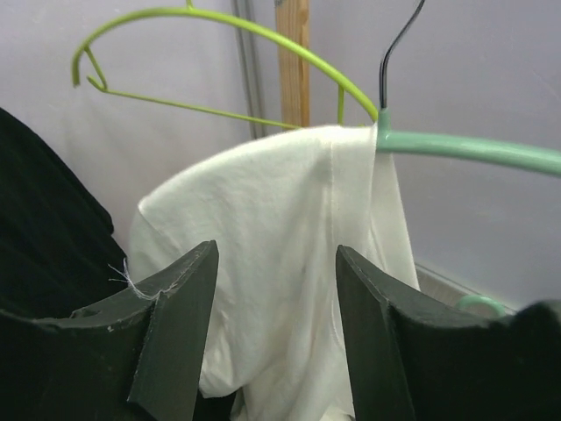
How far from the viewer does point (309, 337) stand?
0.793ft

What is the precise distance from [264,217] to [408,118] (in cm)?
47.6

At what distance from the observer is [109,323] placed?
0.061 metres

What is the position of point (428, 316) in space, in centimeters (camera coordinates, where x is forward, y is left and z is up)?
(7.3, -3.1, -2.2)

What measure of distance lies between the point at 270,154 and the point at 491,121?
0.469m

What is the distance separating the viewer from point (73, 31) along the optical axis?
482mm

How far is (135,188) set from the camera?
0.655 metres

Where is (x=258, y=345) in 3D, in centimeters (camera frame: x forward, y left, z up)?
(27.6, 1.8, -10.7)

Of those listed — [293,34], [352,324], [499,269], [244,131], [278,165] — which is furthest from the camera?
[244,131]

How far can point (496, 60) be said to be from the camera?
0.454m

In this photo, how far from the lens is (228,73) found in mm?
717

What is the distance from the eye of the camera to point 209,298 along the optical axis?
13.4 cm

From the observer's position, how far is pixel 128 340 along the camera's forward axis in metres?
0.063

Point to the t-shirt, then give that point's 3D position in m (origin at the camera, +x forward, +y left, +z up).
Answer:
[280, 202], at (0.180, 0.000, 0.005)

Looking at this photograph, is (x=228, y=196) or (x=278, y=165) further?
(x=228, y=196)

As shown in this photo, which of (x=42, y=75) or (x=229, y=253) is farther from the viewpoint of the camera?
(x=42, y=75)

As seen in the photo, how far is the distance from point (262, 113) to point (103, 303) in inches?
30.12

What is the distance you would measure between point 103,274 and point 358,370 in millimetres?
389
